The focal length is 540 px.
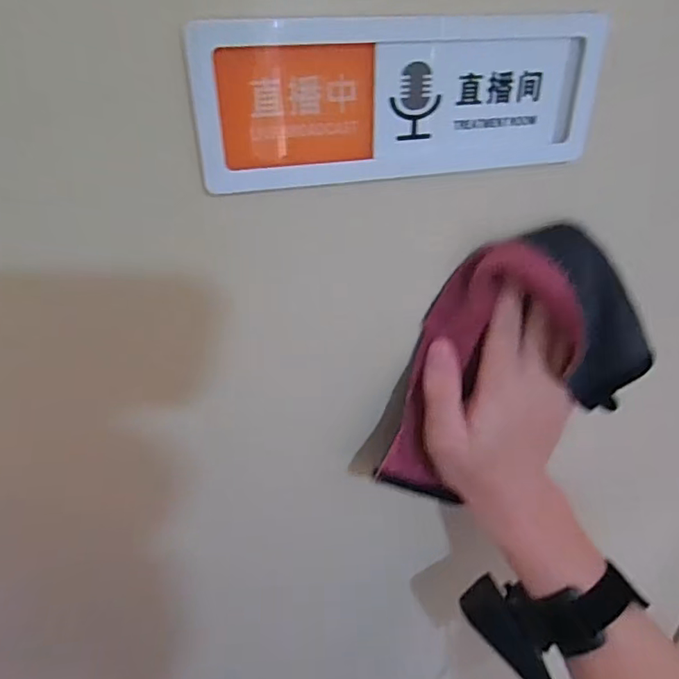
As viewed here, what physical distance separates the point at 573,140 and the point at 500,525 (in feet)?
0.78

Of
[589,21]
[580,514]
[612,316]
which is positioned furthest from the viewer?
[580,514]

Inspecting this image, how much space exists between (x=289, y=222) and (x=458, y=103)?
0.11 meters

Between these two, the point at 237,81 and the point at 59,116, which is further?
the point at 59,116

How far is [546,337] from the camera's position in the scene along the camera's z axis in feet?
1.05

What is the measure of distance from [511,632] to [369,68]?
0.36 m

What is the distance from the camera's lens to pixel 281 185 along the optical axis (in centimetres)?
25.3

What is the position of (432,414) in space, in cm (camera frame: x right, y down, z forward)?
(5.7, 4.5, 33.0)

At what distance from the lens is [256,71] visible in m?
0.22

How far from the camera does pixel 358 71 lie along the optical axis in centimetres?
23.4

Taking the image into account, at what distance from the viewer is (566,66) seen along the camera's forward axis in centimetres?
25.5

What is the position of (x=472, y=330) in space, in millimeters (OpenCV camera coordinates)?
(79, -6, 316)

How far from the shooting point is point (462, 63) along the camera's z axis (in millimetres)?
243

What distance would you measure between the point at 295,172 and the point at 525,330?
0.17 m

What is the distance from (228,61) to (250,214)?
96 mm

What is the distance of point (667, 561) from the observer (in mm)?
626

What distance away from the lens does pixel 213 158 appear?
9.19 inches

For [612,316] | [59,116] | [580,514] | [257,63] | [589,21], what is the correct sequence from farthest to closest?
[580,514] → [59,116] → [612,316] → [589,21] → [257,63]

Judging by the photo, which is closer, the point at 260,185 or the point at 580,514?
the point at 260,185

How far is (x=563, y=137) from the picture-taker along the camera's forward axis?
0.904 feet

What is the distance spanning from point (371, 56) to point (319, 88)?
0.03 m

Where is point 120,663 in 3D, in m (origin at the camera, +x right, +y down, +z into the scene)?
(-0.224, 0.331, 0.575)
